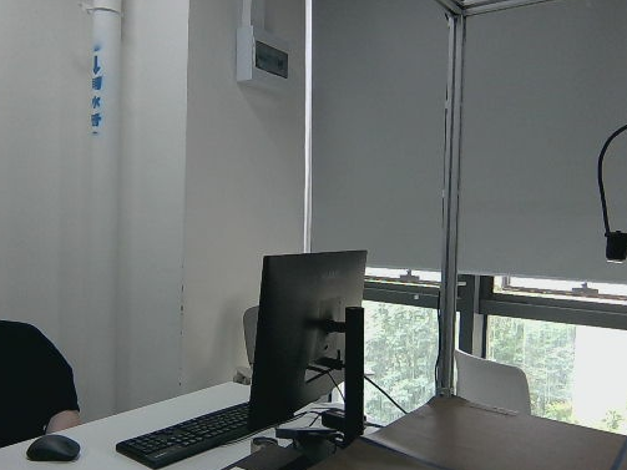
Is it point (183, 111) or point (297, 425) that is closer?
point (297, 425)

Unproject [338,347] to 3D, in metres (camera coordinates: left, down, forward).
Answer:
(-0.057, 0.259, 1.333)

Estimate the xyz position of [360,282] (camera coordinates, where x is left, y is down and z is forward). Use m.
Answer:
(-0.116, 0.117, 1.427)

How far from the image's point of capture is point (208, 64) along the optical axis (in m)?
2.52

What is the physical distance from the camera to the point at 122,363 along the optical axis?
2570 mm

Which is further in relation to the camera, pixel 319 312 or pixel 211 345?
pixel 211 345

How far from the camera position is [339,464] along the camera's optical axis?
97.7 cm

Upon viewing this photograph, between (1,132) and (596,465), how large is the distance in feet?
7.90

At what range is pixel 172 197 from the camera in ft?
7.95

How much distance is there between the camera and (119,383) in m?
2.58

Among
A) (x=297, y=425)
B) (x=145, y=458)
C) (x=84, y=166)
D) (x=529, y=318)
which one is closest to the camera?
(x=145, y=458)

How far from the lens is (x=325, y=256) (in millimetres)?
1232

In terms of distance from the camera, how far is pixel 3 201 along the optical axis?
7.871ft

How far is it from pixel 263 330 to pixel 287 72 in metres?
2.18

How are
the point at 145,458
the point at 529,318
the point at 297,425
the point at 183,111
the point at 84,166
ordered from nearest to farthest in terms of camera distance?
the point at 145,458
the point at 297,425
the point at 183,111
the point at 84,166
the point at 529,318

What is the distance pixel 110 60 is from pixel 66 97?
0.949 feet

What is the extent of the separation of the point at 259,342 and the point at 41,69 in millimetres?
2081

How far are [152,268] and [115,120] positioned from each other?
27.04 inches

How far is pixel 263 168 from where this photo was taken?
2.86 metres

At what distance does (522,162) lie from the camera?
264.4 centimetres

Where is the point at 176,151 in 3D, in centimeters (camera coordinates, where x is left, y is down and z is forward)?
(57.6, -35.1, 241.7)

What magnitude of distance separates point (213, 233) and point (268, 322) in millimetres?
1575

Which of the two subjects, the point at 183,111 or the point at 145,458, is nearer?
the point at 145,458
